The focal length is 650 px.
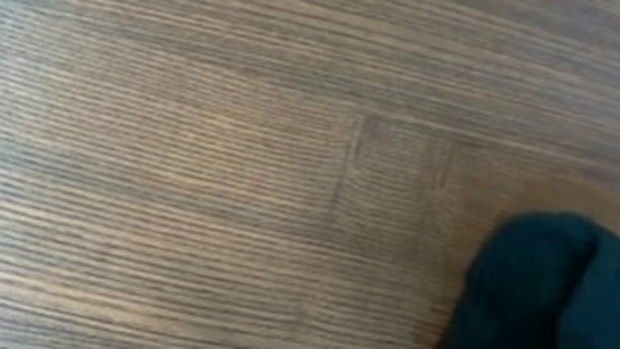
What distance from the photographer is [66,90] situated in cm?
20.6

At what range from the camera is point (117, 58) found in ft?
0.691

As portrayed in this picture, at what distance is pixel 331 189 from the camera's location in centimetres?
24.0

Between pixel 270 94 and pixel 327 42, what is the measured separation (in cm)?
2.8

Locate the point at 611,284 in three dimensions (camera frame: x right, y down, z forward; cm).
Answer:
(10.3, 3.8, 24.4)

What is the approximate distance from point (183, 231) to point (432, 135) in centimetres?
9.9

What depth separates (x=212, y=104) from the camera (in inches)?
8.76

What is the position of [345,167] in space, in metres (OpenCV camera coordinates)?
(0.012, -0.003, 0.241)

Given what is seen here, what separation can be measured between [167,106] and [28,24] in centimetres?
5.4

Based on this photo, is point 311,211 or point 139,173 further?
point 311,211

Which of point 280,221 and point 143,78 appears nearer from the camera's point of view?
point 143,78

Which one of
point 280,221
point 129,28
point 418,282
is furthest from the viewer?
point 418,282

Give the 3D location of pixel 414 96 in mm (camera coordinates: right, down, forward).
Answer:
(37, -29, 246)

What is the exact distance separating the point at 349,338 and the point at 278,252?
0.044 meters

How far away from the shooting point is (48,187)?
208mm

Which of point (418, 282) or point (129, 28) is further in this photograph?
point (418, 282)

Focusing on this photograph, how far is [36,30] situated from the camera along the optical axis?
201mm

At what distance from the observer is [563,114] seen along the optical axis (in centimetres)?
26.6

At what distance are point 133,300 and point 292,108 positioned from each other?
8.8cm

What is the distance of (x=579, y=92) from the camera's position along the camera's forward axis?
0.267 metres

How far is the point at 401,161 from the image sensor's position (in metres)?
0.247

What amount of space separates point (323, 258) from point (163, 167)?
0.068m

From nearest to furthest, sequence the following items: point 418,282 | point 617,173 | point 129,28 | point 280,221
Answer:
point 129,28
point 280,221
point 418,282
point 617,173
